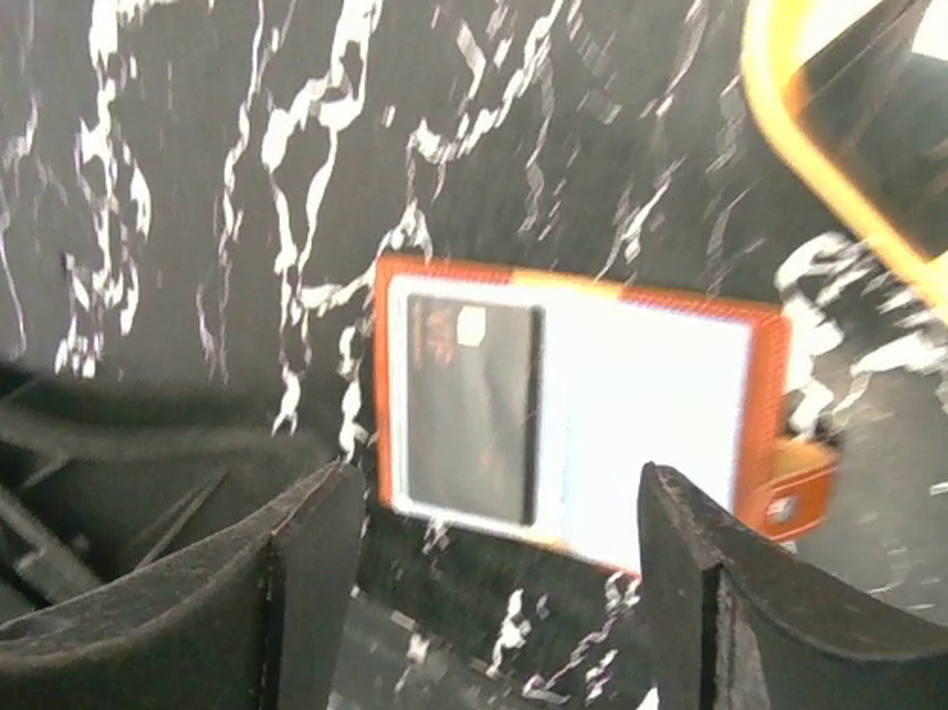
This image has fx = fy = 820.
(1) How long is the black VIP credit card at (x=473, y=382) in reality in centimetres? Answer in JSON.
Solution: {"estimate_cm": 8.1}
